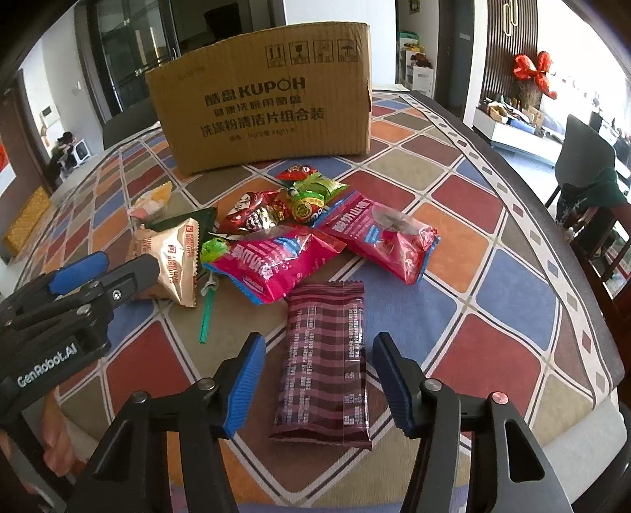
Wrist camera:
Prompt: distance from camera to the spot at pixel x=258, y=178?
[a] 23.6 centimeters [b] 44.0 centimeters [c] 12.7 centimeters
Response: a

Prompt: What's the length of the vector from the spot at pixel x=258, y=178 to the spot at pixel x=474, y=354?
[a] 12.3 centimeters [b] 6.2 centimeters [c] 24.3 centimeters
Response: c

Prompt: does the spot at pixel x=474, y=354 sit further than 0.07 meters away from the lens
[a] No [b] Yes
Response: b

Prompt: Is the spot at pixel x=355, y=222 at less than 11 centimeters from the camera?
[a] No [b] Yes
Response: a

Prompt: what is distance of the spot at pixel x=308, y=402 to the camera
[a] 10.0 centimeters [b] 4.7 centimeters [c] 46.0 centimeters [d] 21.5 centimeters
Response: a

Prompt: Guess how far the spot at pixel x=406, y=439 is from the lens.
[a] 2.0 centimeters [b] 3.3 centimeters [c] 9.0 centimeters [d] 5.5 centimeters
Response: c

